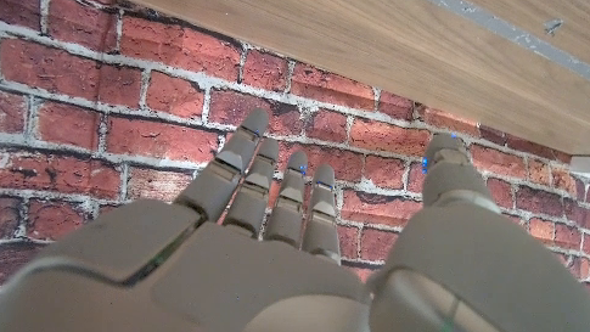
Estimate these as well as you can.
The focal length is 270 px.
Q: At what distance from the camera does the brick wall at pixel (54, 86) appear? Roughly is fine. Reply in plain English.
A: The distance from the camera to the brick wall at pixel (54, 86) is 42 centimeters.
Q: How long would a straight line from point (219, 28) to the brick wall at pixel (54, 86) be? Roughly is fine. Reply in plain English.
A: From point (219, 28) to the brick wall at pixel (54, 86) it is 26 centimeters.
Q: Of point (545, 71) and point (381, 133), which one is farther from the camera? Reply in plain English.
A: Of point (381, 133) and point (545, 71), the more remote from the camera is point (381, 133).
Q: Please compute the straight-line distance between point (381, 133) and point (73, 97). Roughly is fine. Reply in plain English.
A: A string stretched from point (381, 133) to point (73, 97) would measure 54 centimeters.
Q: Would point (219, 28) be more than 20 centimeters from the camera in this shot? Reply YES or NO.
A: YES
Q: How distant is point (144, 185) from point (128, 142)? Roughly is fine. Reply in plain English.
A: Point (128, 142) and point (144, 185) are 7 centimeters apart.
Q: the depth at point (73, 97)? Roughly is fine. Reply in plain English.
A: Measured from the camera, point (73, 97) is 43 centimeters away.
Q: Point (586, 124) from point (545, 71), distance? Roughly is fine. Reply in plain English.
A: As the crow flies, point (586, 124) to point (545, 71) is 27 centimeters.
